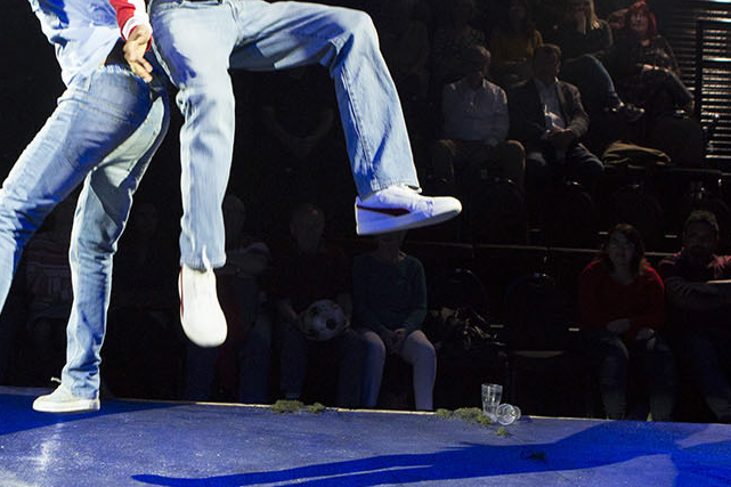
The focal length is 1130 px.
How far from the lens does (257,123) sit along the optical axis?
638 centimetres

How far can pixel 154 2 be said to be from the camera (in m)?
3.35

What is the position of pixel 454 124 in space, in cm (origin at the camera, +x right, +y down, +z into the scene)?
(48, -66, 643)

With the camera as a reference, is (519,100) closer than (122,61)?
No

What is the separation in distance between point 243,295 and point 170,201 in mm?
1089

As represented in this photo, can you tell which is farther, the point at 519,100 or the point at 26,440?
the point at 519,100

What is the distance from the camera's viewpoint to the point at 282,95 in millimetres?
6446

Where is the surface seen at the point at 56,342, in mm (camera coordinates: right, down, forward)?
(-1397, 458, 5020)

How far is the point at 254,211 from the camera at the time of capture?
19.8 feet

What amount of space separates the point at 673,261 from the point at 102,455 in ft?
12.4

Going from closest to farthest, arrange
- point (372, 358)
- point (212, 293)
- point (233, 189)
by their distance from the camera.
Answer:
point (212, 293)
point (372, 358)
point (233, 189)

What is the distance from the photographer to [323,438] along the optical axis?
343 cm

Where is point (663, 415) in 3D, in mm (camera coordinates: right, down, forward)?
(1309, 763, 5530)

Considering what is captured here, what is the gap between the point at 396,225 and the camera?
3.30m

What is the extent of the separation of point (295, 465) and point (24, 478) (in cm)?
73

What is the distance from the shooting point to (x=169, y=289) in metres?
5.32

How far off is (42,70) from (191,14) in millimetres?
3548

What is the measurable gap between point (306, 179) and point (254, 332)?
1.35 metres

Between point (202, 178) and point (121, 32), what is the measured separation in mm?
545

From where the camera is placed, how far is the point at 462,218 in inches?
244

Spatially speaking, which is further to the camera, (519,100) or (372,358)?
(519,100)

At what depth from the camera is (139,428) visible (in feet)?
11.1

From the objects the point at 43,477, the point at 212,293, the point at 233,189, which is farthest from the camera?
the point at 233,189
